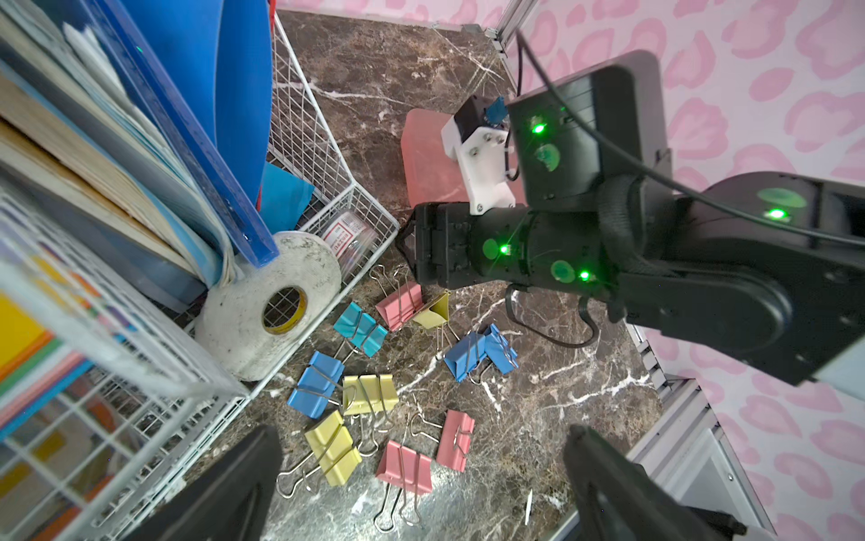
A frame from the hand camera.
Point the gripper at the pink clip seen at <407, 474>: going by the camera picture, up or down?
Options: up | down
down
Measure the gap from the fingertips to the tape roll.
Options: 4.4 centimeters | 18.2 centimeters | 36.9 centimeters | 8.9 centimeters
18.2 centimeters
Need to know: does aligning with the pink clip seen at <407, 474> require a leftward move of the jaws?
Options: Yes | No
Yes
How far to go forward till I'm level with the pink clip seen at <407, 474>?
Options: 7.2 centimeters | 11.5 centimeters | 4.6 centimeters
11.5 centimeters
